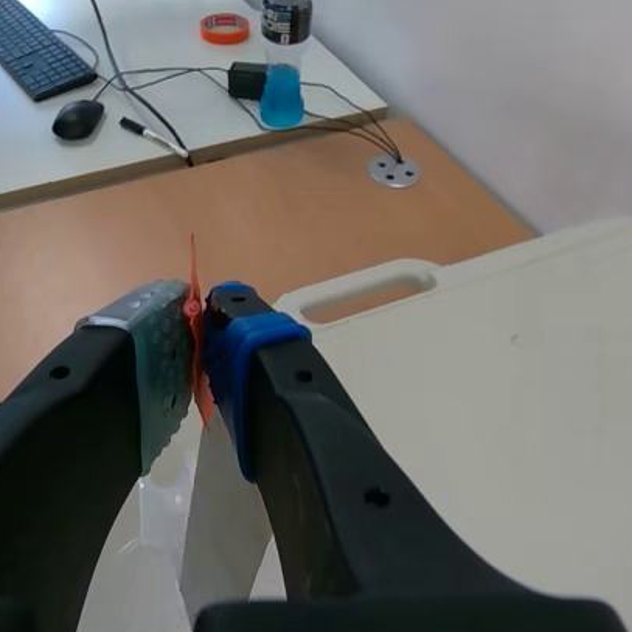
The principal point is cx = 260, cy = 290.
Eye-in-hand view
Query: so where's the blue liquid relative to the camera? x, y, z please, in cm, axes x right, y down, z forward.
Result: (3.6, -27.4, 90.4)
Query: Relative to the camera, where is the handle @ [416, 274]? Axes are x right, y down, z forward; units are cm.
Result: (11.2, -1.2, 43.4)
